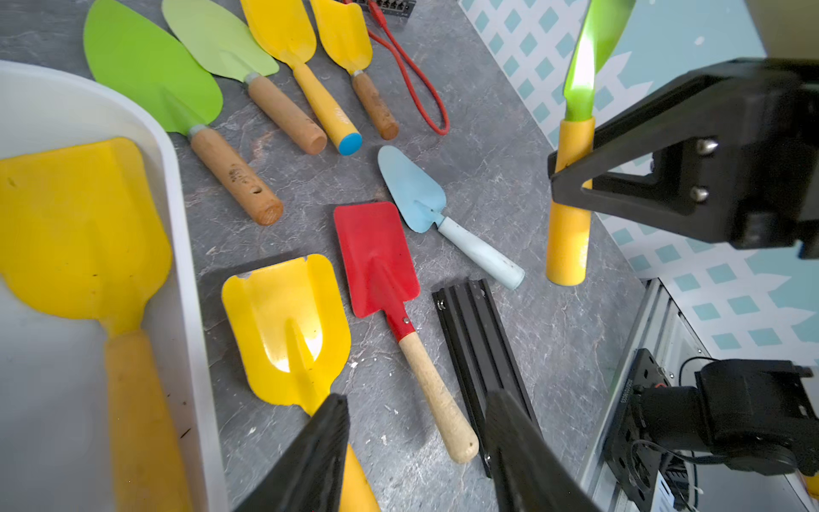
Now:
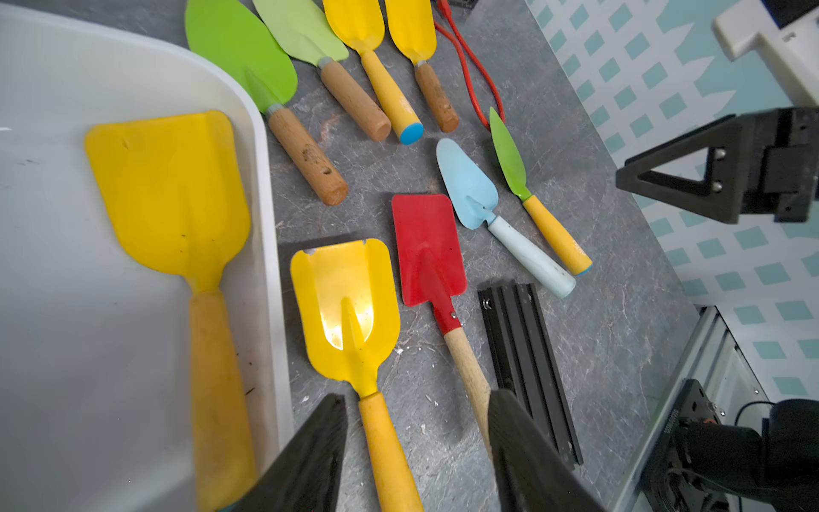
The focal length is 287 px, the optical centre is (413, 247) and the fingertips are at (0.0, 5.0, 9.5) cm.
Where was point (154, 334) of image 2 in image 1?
[64, 388]
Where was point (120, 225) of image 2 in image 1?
[11, 272]
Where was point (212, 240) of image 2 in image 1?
[130, 276]
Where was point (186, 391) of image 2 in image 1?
[108, 446]
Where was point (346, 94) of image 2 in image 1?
[276, 109]
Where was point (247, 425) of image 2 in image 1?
[182, 472]
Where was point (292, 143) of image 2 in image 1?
[218, 164]
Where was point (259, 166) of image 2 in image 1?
[170, 193]
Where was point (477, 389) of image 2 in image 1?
[434, 391]
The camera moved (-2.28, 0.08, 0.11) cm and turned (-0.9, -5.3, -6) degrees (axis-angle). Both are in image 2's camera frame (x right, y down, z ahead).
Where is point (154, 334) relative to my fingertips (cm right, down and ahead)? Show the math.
Match in image 1: (64, 388)
Lens distortion: small
Without the rotation = (64, 388) rotated by (0.9, 5.3, 6) degrees = (114, 337)
Shift in x = 114 - 154 = -40 px
Pixels from centre = 114 - 413 = -299 px
Depth = (focal length * move right - pixels from centre * move ahead) / shift = (287 * (-2.28) - (-299) * 0.11) / (-40) = (-654.36 - (-32.89)) / (-40) = -621.47 / (-40) = 15.5 cm
Right of the camera: about -14.1 cm
Down from the camera: about 4.4 cm
From the fingertips = (right, down, depth) - fingertips = (-14.1, 4.4, 15.5) - (0.0, 5.0, 9.5) = (-14.1, -0.6, 6.0) cm
Is that point where the fingertips would close? no
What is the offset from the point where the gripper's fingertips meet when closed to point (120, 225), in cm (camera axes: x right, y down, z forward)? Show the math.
Match in image 1: (11, 272)
Lens distortion: small
Without the rotation = (11, 272) rotated by (0.9, 5.3, 6) degrees = (81, 229)
Shift in x = 81 - 120 = -39 px
Pixels from centre = 81 - 413 = -332 px
Depth = (focal length * move right - pixels from centre * move ahead) / shift = (287 * (-2.28) - (-332) * 0.11) / (-39) = (-654.36 - (-36.52)) / (-39) = -617.84 / (-39) = 15.8 cm
Right of the camera = (x - centre x) * depth / focal length = (120 - 413) * 15.8 / 287 = -16.1 cm
Down from the camera = (y - centre y) * depth / focal length = (225 - 247) * 15.8 / 287 = -1.2 cm
From the fingertips = (right, down, depth) - fingertips = (-16.1, -1.2, 15.8) - (0.0, 5.0, 9.5) = (-16.1, -6.2, 6.3) cm
Is that point where the fingertips would close? no
